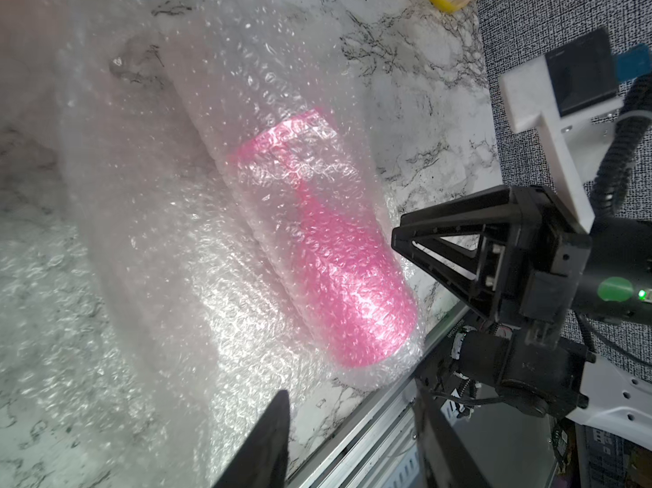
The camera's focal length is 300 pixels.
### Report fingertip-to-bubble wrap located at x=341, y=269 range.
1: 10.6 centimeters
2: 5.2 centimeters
1

